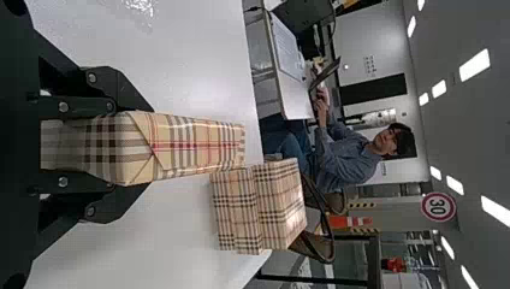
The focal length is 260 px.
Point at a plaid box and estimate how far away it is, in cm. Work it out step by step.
Pixel: (282, 213)
Edges: (275, 162), (286, 248)
Span in pixels = sqrt((286 - 275)**2 + (248 - 162)**2) = 87 px
Physical span ~ 10.0 cm
Distance = focal length * physical span / span in pixels = 260 * 10.0 / 87 = 29.9 cm
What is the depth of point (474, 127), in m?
4.573
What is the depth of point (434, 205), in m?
3.967
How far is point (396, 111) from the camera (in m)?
9.246
